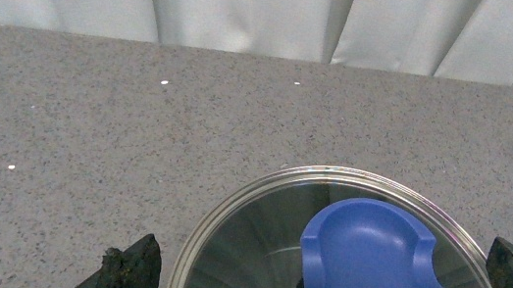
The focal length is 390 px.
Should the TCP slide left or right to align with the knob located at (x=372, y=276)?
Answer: That's right.
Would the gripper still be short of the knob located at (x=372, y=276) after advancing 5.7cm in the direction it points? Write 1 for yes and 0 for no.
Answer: 0
